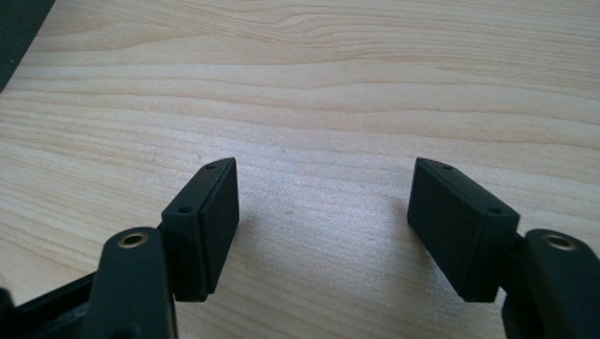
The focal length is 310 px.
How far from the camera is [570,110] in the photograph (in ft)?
0.41

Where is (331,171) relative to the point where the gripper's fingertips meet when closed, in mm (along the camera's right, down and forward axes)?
(3, -6, 3)

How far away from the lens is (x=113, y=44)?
0.520ft

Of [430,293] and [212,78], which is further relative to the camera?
[212,78]

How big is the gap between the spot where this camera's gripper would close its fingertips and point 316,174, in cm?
0.6

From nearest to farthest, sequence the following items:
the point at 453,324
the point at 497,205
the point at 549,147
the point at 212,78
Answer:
1. the point at 497,205
2. the point at 453,324
3. the point at 549,147
4. the point at 212,78

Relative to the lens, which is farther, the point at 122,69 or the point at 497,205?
the point at 122,69

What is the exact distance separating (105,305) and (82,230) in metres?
0.08

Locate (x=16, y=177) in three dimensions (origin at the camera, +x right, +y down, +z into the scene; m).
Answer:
(-0.112, 0.003, 0.121)

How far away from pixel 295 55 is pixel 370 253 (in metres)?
0.10

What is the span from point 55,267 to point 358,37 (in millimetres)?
157

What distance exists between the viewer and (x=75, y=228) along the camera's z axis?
10.9cm

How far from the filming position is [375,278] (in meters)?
0.10

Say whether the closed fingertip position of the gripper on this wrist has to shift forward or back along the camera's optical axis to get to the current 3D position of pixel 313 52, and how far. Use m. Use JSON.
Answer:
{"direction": "forward", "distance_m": 0.036}

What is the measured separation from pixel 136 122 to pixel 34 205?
0.05 m

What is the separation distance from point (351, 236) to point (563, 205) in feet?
0.24

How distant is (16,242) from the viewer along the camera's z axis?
0.11 metres

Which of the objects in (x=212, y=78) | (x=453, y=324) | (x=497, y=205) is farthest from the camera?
(x=212, y=78)

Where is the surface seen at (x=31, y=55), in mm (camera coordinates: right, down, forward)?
(-138, -58, 157)

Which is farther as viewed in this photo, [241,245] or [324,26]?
[324,26]

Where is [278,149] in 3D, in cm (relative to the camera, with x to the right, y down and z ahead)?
(-0.8, -0.8, 12.1)

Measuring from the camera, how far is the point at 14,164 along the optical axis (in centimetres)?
12.4

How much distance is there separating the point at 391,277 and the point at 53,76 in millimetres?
176

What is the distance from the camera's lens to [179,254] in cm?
6.6

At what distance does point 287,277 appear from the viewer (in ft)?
0.32

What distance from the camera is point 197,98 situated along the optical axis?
137 millimetres

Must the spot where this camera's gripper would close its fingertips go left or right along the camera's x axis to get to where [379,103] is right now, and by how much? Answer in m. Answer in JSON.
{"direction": "right", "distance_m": 0.025}
